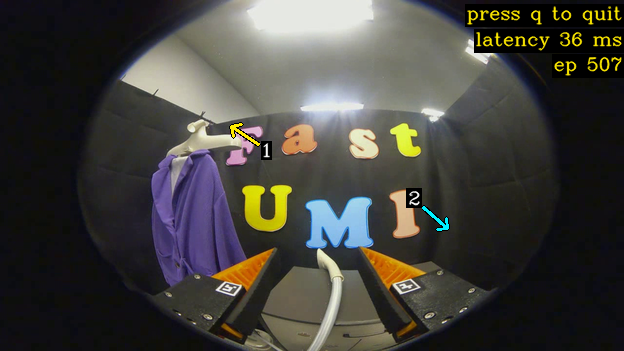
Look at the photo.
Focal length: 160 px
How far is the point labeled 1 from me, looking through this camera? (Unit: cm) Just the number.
107.8
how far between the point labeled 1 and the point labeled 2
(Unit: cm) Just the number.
163.2
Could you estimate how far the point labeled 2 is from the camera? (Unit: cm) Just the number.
56.2
